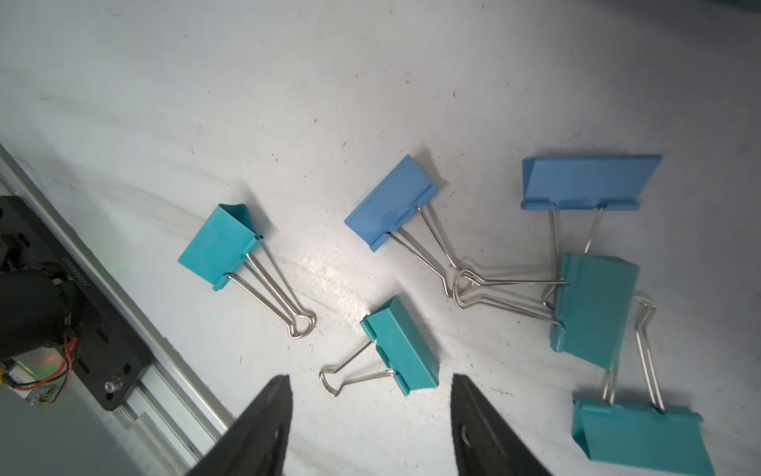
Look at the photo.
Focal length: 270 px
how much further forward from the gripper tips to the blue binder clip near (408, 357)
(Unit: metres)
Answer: 0.049 meters
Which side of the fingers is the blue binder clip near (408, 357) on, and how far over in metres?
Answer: right by 0.021 meters
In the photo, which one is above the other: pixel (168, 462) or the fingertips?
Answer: the fingertips
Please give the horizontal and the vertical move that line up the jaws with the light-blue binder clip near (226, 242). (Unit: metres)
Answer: left by 0.096 meters and up by 0.008 meters
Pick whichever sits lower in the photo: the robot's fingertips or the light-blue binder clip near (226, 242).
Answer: the robot's fingertips
